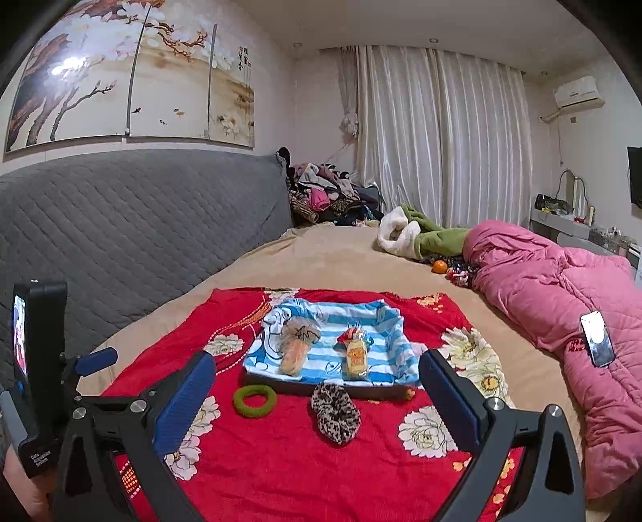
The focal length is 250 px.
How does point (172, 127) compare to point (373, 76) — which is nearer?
point (172, 127)

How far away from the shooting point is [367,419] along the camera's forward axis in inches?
13.99

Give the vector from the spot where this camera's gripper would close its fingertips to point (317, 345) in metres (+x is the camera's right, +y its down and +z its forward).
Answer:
(-0.004, 0.111, 0.426)

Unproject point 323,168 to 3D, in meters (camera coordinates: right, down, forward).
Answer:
(0.044, -1.079, 2.201)

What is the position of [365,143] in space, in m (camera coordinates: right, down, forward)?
(0.518, -1.521, 2.400)

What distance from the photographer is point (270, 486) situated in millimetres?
241

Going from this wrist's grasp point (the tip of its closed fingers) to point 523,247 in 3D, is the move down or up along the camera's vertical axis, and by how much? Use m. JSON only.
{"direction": "up", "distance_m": 0.162}

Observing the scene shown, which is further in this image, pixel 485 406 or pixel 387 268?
pixel 387 268

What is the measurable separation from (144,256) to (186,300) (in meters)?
0.226

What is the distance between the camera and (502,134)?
1.878m

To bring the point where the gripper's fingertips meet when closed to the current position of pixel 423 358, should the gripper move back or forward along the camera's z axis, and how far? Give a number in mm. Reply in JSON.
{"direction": "back", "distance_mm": 22}

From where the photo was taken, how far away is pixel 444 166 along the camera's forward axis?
2.255m

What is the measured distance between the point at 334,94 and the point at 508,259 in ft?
8.940

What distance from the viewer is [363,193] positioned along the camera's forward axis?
249.3 centimetres

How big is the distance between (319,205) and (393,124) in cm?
141.9

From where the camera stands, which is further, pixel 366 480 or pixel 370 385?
pixel 370 385

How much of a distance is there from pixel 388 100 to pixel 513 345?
8.924 feet

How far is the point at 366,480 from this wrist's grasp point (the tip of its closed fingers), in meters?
0.273

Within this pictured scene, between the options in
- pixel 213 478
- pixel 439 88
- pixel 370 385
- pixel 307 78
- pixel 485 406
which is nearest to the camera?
pixel 485 406

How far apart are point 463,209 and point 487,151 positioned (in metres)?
0.790

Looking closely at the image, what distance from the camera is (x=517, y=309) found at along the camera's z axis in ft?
1.788

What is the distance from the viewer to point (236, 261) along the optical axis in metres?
1.190

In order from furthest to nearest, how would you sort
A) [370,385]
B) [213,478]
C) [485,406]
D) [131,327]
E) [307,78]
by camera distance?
[307,78] > [131,327] > [370,385] > [213,478] > [485,406]

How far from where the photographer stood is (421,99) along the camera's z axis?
2.002m

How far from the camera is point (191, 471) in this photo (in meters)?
0.241

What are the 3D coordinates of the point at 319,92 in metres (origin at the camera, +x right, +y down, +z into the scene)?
(0.012, -2.260, 2.333)

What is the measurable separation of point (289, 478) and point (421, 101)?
3.085 m
